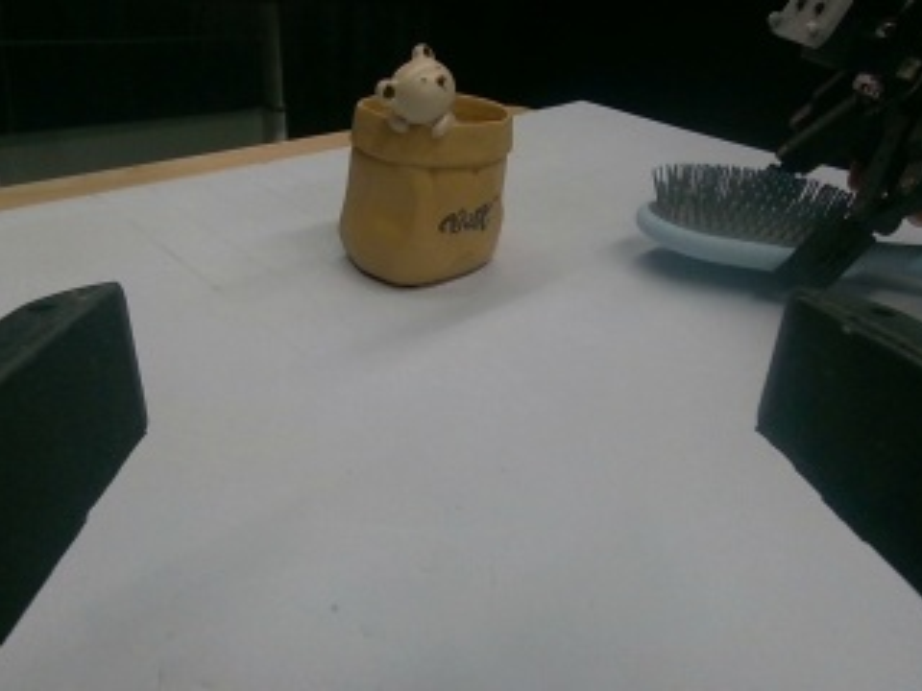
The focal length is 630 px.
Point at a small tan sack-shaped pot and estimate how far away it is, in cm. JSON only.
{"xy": [424, 197], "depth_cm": 28.0}
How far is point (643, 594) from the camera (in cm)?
16.8
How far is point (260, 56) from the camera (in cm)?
173.8
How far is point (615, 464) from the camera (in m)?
0.210
